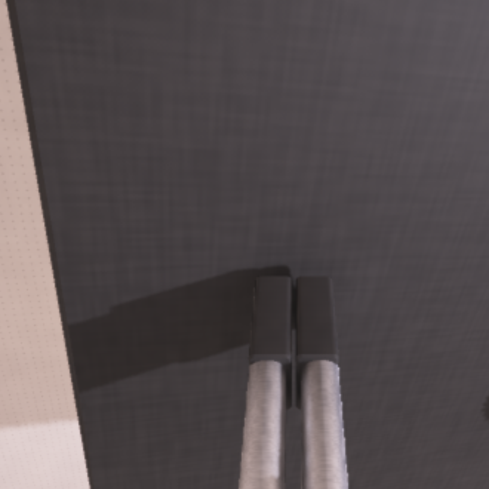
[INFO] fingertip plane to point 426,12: 0.020 m
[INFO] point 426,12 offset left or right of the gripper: 0.028 m to the right
